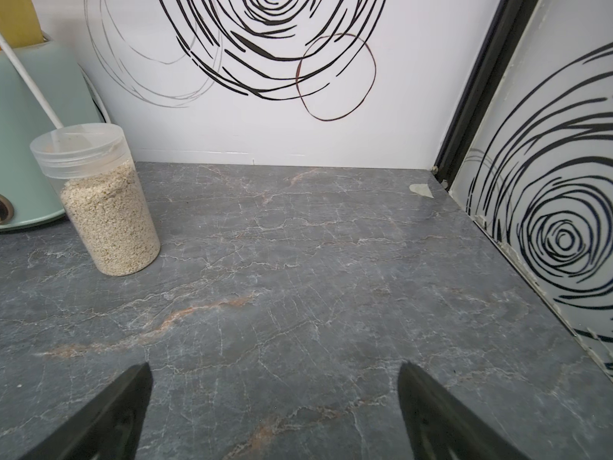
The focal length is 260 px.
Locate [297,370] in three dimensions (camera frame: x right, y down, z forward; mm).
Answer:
(-8, 98, 196)

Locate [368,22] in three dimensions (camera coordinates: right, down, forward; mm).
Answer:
(85, -273, 378)

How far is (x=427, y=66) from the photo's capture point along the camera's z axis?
1.362 feet

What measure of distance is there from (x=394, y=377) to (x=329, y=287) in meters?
0.086

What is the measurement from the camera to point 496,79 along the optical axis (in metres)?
0.403

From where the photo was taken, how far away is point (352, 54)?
399 millimetres

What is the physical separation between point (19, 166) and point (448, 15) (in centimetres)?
55.0

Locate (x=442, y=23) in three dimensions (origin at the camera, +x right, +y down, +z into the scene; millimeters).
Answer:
(186, -269, 386)

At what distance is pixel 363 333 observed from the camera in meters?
0.225

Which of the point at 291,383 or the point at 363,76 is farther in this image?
the point at 363,76

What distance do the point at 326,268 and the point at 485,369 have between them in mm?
144

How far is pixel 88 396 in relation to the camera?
16.3cm

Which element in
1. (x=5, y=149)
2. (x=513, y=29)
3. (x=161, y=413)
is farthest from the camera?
(x=513, y=29)

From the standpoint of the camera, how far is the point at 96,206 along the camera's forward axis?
0.627ft

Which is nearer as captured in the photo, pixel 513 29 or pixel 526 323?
pixel 526 323

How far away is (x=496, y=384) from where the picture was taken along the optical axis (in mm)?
207

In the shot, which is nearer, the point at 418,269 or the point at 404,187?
the point at 418,269

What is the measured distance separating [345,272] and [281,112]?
0.291 meters

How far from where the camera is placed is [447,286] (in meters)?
0.276

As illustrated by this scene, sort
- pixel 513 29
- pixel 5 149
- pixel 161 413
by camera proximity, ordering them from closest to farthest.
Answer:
1. pixel 161 413
2. pixel 5 149
3. pixel 513 29

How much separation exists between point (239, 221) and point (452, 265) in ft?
0.805

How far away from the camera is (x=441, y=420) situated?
0.079 meters

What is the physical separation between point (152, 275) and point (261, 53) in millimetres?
339
